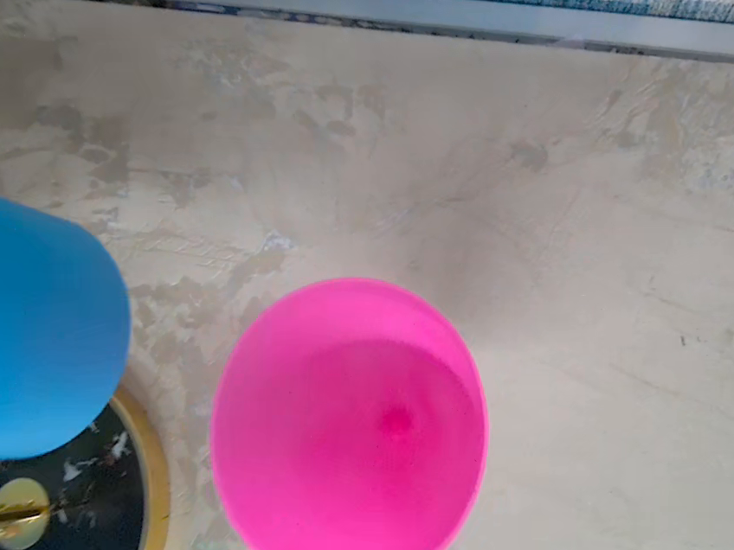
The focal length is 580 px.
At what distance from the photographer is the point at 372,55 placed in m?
0.381

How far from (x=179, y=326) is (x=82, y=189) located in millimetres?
114

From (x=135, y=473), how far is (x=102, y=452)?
0.90 inches

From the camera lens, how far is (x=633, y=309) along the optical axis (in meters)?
0.320

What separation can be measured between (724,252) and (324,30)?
0.278 meters

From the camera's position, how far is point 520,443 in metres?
0.317

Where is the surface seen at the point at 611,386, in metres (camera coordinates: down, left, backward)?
(0.058, -0.135, -0.314)

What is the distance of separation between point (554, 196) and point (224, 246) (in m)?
0.203

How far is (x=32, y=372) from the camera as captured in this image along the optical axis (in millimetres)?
174

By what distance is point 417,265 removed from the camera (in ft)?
1.139

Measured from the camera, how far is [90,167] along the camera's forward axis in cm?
39.9

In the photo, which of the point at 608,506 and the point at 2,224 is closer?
the point at 2,224

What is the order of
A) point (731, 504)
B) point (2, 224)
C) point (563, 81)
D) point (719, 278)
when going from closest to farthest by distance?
point (2, 224) < point (731, 504) < point (719, 278) < point (563, 81)

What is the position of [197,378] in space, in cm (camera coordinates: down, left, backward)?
(5.8, 9.9, -35.5)

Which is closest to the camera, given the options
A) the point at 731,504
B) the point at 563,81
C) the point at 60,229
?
the point at 60,229

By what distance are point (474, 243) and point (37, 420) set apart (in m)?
0.236

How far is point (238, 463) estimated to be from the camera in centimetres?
18.2

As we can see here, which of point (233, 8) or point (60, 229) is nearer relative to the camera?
point (60, 229)

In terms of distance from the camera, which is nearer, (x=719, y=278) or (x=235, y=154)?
(x=719, y=278)

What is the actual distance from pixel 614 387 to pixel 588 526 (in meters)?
0.070

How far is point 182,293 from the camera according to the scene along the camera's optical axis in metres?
0.369

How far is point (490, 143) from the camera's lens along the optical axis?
35.5cm

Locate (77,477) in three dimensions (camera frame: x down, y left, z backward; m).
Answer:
(0.106, 0.159, -0.335)
